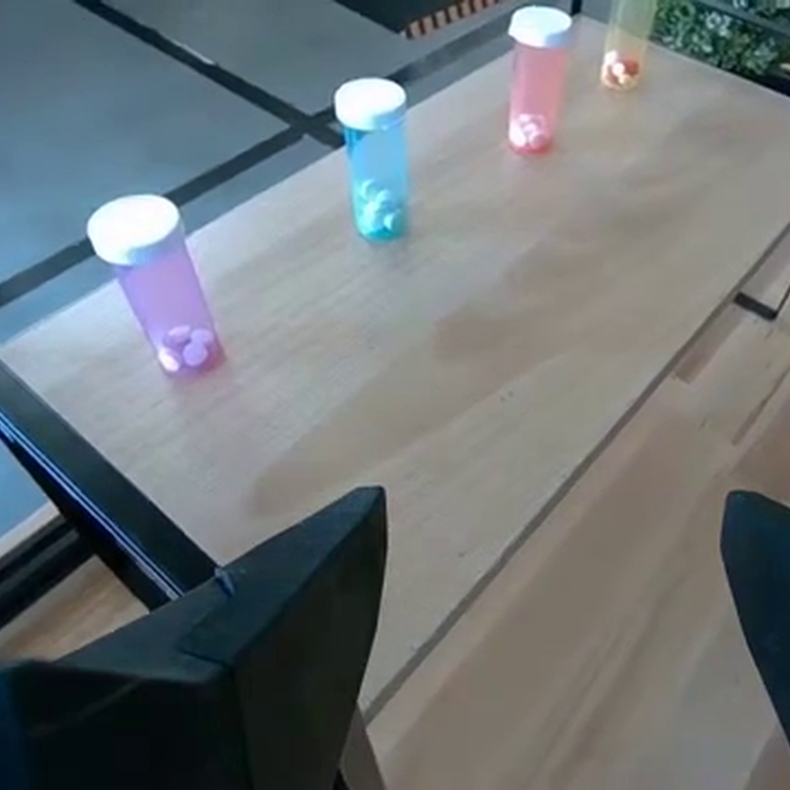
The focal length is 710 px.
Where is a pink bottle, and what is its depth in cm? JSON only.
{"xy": [137, 222], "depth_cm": 21.5}
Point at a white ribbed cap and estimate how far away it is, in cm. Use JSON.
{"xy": [540, 36], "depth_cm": 31.5}
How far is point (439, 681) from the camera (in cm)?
33.7
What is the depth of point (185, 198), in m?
1.91
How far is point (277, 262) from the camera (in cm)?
29.7
